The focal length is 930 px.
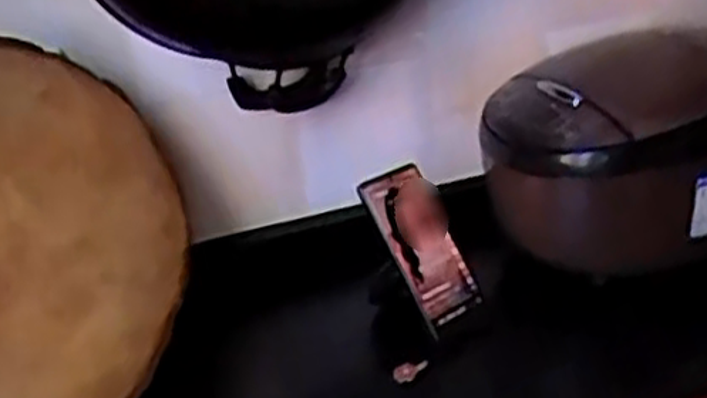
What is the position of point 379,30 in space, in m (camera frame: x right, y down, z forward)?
(0.024, -0.160, 0.887)

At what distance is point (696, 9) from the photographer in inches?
42.89

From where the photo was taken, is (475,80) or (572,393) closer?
(572,393)

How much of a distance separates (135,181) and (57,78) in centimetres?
10.9

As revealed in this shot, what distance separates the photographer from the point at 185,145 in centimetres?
102.7

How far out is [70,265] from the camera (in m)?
0.720

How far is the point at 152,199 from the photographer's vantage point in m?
0.814

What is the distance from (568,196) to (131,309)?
402mm

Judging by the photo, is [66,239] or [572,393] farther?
[572,393]

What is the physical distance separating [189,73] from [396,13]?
203 mm

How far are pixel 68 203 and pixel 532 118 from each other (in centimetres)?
42.6

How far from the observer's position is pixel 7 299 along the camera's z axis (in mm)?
673

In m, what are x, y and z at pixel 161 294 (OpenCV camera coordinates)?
(-0.163, 0.082, 0.802)

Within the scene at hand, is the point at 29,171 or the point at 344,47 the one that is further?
the point at 344,47

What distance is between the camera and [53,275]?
705mm

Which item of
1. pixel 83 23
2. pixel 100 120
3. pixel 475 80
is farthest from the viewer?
pixel 475 80

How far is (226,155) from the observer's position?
104.7cm

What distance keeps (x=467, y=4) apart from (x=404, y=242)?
279mm

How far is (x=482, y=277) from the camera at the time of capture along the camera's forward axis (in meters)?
1.005

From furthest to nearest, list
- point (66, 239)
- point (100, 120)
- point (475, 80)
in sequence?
point (475, 80) > point (100, 120) > point (66, 239)

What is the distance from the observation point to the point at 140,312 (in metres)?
0.769

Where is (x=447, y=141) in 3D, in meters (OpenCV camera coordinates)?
(0.103, -0.063, 1.026)

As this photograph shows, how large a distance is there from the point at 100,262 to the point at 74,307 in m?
0.046
